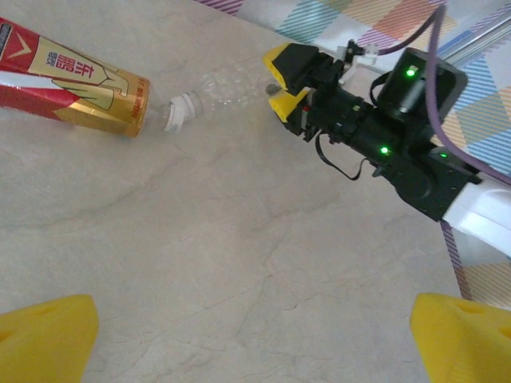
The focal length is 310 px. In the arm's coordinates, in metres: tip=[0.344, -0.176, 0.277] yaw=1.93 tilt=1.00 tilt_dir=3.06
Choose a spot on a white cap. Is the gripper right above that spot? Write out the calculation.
White cap: at (181, 105)
Where the gripper would land: (99, 323)
Error right in the image ≈ 0.039 m
Error up in the image ≈ 0.232 m
Image right, in the arm's axes = (cos(yaw), sin(yaw)) = (cos(1.93), sin(1.93)) = (-0.352, 0.936)
Image up, in the arm's axes = (-sin(yaw), cos(yaw)) = (-0.936, -0.352)
Move = error right × image right + error up × image up = 0.039 × (-0.352, 0.936) + 0.232 × (-0.936, -0.352) = (-0.231, -0.045) m
New position = tip + move = (0.344, -0.176) + (-0.231, -0.045) = (0.113, -0.221) m
Length of the move = √((-0.231)² + (-0.045)²) = 0.235 m
Lined up (within 0.02 m)? 0.235 ≥ 0.02, so no
